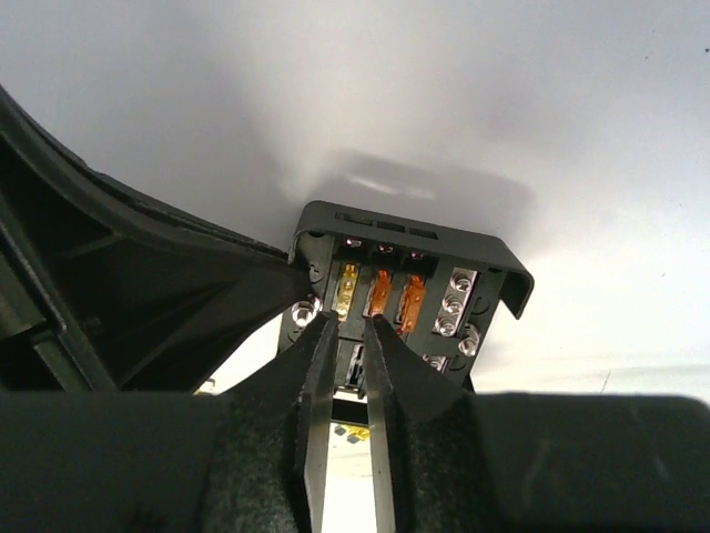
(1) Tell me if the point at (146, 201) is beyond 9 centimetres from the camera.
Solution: Yes.
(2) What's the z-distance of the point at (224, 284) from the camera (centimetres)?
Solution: Approximately 13.9 centimetres.
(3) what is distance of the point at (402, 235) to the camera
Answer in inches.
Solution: It's 6.1 inches away.
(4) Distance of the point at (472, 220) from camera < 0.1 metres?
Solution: No.
